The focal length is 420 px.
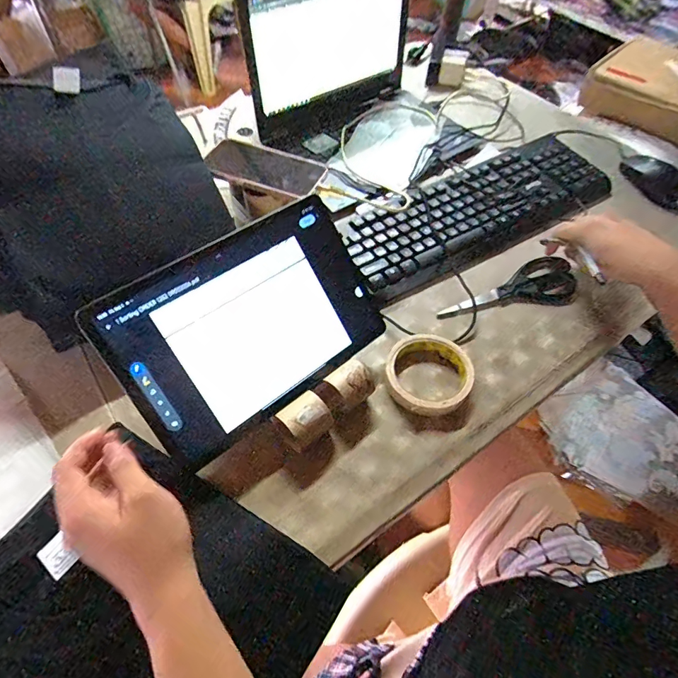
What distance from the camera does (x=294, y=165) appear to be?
20.18 inches

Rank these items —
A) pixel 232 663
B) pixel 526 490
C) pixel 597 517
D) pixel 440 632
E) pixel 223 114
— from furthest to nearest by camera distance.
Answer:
pixel 597 517 → pixel 223 114 → pixel 526 490 → pixel 440 632 → pixel 232 663

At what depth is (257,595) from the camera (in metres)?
0.52

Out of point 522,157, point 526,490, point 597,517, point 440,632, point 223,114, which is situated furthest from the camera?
point 597,517

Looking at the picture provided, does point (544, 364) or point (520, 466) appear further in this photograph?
point (520, 466)

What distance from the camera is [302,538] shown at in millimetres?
365

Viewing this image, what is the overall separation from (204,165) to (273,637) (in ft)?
1.87

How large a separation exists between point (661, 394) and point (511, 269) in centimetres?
97.2

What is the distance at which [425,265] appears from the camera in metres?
0.55

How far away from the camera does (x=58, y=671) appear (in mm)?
297

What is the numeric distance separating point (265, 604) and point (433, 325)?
1.347 feet

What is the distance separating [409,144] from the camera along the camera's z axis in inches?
28.88

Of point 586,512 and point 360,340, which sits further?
point 586,512

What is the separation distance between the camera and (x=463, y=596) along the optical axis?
514mm

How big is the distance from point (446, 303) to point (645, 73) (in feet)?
2.58

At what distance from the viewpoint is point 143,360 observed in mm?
342

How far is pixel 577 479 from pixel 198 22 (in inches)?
110.06

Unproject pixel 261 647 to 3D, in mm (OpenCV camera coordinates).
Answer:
(-91, 364, 487)

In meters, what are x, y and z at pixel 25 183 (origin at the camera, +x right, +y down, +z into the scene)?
(-0.333, -0.165, 0.430)

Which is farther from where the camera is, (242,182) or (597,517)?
(597,517)

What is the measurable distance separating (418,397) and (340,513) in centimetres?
14.5

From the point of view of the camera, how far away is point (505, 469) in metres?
1.22

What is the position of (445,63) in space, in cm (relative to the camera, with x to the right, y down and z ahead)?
(20.8, -53.8, 82.9)
